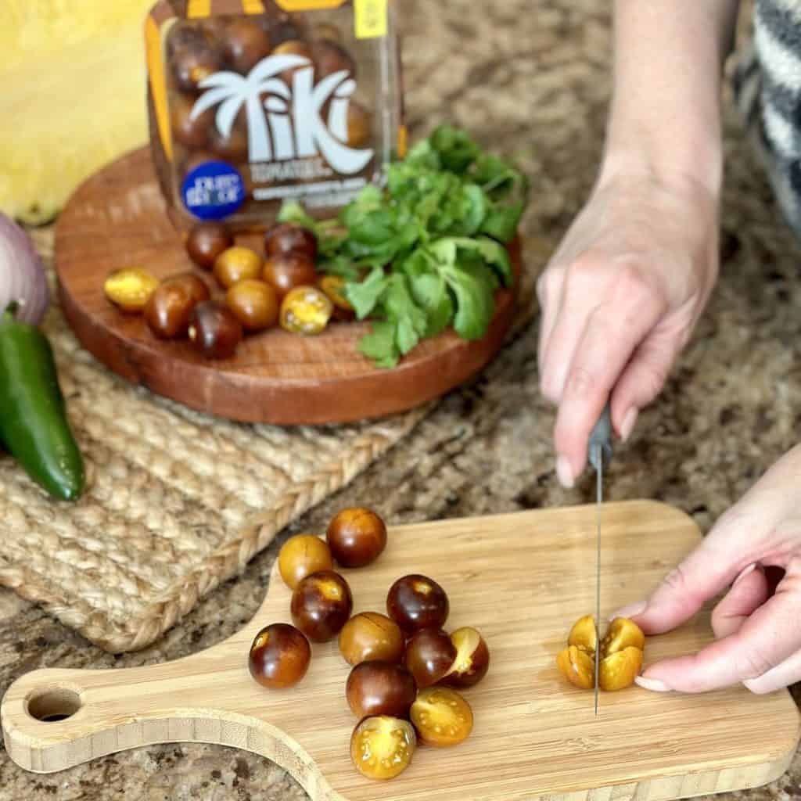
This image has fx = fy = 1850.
Operator: Say the depth of the cherry tomato near (321, 605). (Unit: centimetres)
Robot: ~78.1 cm
Operator: What distance is the cilantro bunch near (425, 243) from the camera at, in centimetres?
Robot: ~94.2 cm
Operator: Of the brown cherry tomato near (608, 658) and the round wooden serving board near (264, 357), which has the smaller depth?
Robot: The brown cherry tomato
Operator: Let me know the depth of the point at (393, 497). (Unit: centimetres)
Robot: ~90.3 cm
Operator: How far does the pile of tomatoes near (373, 647) sit from the cherry tomato near (321, 605), in centimetres?
Robot: ~3.0 cm
Operator: What's the z-distance of the knife near (598, 463) from the camera, in centimetres?
Robot: ~83.0 cm
Operator: Is distance camera to the pile of tomatoes near (373, 647) smaller than 160 cm?
Robot: Yes
